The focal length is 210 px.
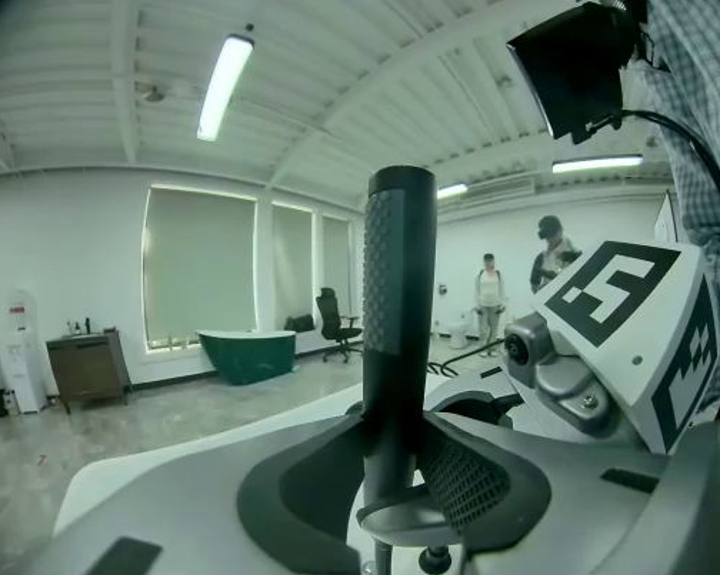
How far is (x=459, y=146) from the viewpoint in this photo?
232.9 cm

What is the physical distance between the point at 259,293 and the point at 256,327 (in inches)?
20.32

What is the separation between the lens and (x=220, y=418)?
1.591 metres

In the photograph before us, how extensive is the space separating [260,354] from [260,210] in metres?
2.124

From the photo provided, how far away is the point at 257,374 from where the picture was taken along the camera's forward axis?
2408mm

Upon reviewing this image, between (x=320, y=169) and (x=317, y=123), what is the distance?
1041 millimetres

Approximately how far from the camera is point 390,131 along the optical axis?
2230 mm

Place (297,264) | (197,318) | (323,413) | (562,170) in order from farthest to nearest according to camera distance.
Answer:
(297,264)
(197,318)
(562,170)
(323,413)

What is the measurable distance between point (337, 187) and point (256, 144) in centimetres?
155.9

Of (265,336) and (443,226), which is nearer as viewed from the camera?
(265,336)

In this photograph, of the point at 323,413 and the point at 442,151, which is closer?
the point at 323,413

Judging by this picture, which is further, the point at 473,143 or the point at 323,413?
the point at 473,143

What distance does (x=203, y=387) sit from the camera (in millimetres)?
2182

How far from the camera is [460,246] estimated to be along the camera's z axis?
401.6cm

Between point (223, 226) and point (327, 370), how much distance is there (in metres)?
2.502

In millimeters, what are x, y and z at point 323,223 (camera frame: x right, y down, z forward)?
(-673, -1178, 3946)

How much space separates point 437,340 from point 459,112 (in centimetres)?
378.8

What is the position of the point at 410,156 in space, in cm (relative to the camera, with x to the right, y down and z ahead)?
(64.5, -179.1, 267.6)

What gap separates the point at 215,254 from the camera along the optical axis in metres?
2.768

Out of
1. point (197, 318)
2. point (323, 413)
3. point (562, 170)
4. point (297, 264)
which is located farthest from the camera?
point (297, 264)

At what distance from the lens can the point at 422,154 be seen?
2.619 meters

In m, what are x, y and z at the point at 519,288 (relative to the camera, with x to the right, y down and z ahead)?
(2.786, -0.017, 3.242)

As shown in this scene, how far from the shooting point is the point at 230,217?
2.921 m
